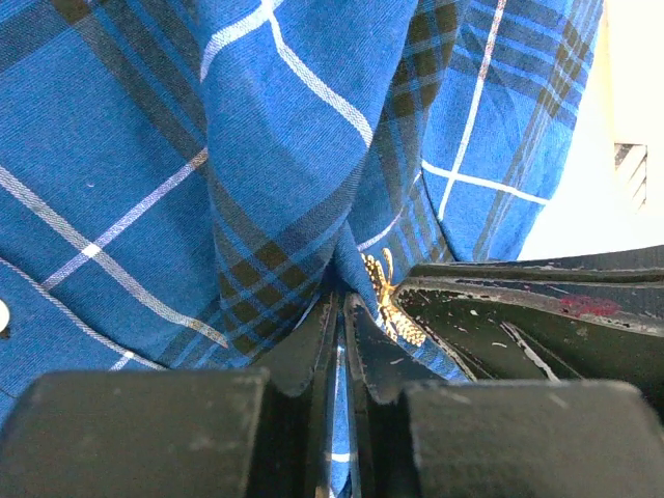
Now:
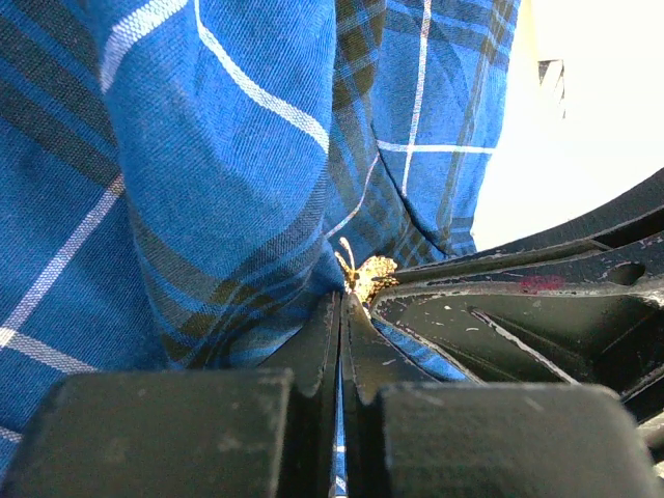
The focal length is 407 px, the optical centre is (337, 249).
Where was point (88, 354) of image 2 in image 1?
[144, 281]
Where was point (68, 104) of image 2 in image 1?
[176, 96]
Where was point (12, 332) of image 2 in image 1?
[98, 249]
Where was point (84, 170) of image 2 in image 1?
[175, 145]
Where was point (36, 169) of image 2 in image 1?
[144, 137]
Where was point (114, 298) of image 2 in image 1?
[173, 244]
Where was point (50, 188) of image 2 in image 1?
[149, 152]
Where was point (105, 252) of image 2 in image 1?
[174, 208]
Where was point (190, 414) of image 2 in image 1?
on the gripper
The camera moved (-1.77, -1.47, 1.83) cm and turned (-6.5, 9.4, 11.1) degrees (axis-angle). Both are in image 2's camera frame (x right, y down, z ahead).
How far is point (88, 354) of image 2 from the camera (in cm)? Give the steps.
Match in image 1: (144, 281)
Lens distortion: small
With the camera's turn undone = (144, 281) rotated by (6.5, -9.4, -11.1) degrees = (63, 282)
Parallax in y = 282 - 354 = -72 px
Pixels from centre = 282 - 249 = 33 px
Depth = (focal length * move down - pixels from centre * move ahead) / parallax = (407 * (-1.47) - 33 * 1.83) / (-72) = (-598.29 - 60.39) / (-72) = -658.68 / (-72) = 9.1 cm
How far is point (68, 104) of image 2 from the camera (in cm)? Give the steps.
Match in image 1: (176, 96)
Lens distortion: small
With the camera's turn undone = (176, 96) rotated by (6.5, -9.4, -11.1) degrees = (46, 70)
Parallax in y = 70 - 104 = -34 px
Pixels from centre = 70 - 249 = -179 px
Depth = (focal length * move down - pixels from centre * move ahead) / parallax = (407 * (-1.47) - (-179) * 1.83) / (-34) = (-598.29 - (-327.57)) / (-34) = -270.72 / (-34) = 8.0 cm
